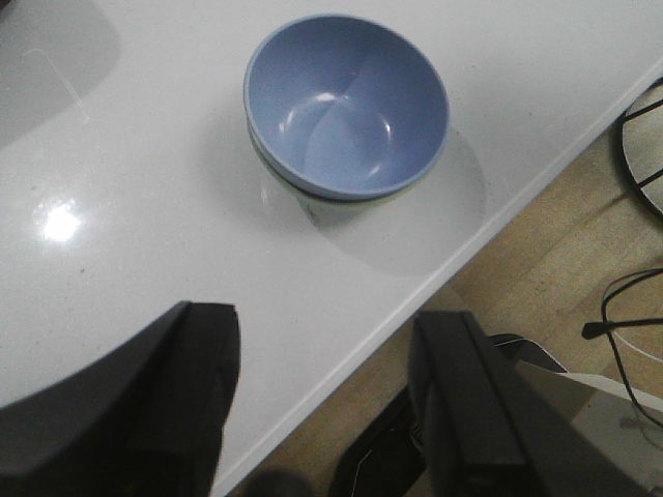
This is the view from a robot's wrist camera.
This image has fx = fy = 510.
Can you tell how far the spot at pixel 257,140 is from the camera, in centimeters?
30.1cm.

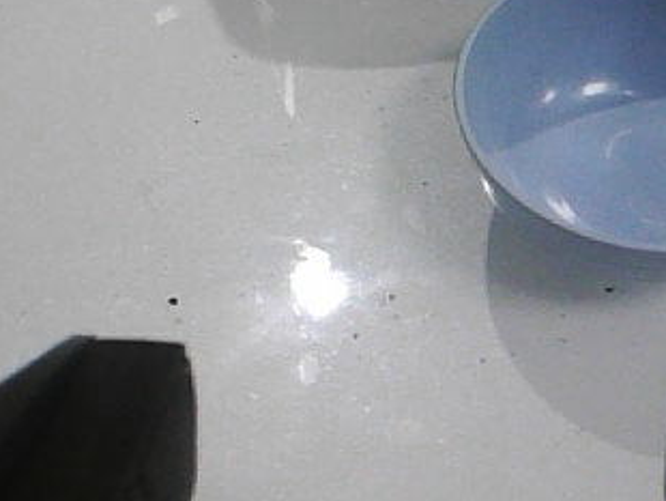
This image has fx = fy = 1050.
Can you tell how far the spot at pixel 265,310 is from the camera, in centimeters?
38.2cm.

